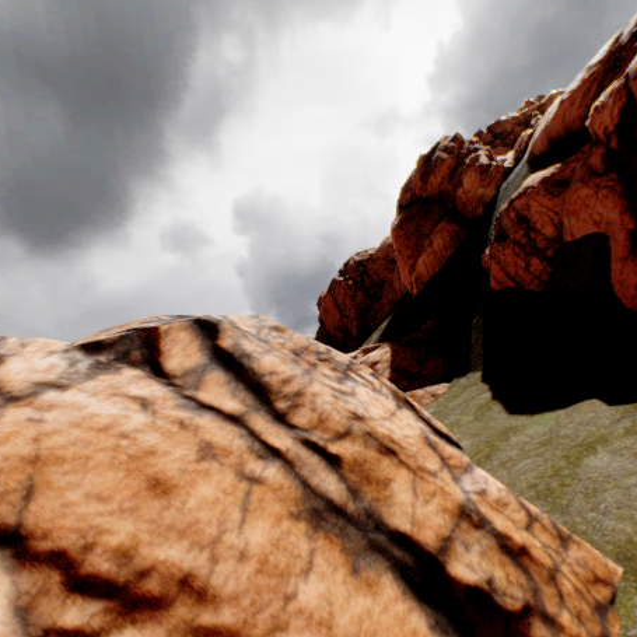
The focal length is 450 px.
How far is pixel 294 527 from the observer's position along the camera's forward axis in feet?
16.1

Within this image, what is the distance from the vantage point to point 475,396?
18.0m

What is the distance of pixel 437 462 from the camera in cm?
696

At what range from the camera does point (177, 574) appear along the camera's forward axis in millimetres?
4069

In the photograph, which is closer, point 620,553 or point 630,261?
point 620,553

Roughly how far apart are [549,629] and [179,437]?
16.8 ft

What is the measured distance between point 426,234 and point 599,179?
2014 centimetres

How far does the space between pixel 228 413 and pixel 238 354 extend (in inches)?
47.3

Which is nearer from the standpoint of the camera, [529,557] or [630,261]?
[529,557]

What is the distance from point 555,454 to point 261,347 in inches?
317

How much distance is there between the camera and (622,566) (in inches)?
252

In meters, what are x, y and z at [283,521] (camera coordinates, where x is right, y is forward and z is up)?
(-0.38, 4.90, -2.29)

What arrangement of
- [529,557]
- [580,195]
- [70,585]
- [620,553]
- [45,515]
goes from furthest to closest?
[580,195]
[620,553]
[529,557]
[45,515]
[70,585]

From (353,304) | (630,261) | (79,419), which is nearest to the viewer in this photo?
(79,419)

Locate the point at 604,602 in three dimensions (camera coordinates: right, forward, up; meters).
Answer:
(4.04, 5.81, -4.03)

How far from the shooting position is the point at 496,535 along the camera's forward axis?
597 cm

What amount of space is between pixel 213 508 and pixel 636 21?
24159 millimetres

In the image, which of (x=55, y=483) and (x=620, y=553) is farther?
(x=620, y=553)

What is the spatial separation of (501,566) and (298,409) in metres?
3.48

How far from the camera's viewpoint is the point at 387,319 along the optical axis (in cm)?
4498

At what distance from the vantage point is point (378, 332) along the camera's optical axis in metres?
43.9

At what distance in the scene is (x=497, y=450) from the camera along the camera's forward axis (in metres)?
12.3

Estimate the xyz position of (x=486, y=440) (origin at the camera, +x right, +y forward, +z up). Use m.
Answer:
(5.21, 13.28, -3.80)
